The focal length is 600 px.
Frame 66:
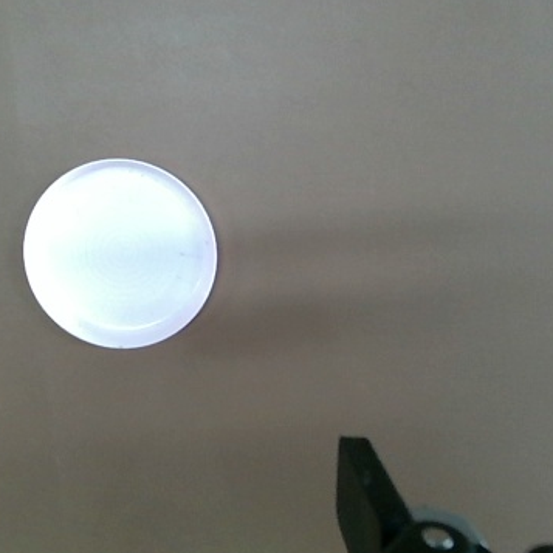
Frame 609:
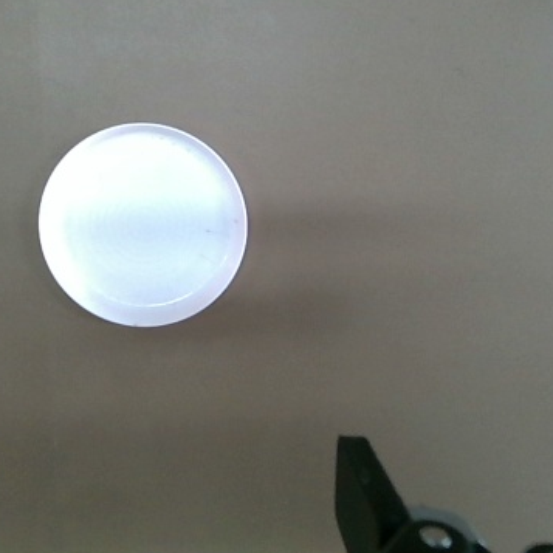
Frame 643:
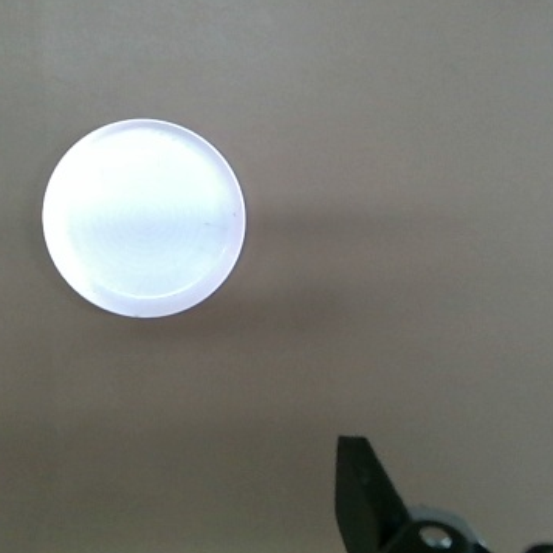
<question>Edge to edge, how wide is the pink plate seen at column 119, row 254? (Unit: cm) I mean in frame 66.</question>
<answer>The real width of the pink plate seen at column 119, row 254 is roughly 18.6 centimeters.</answer>
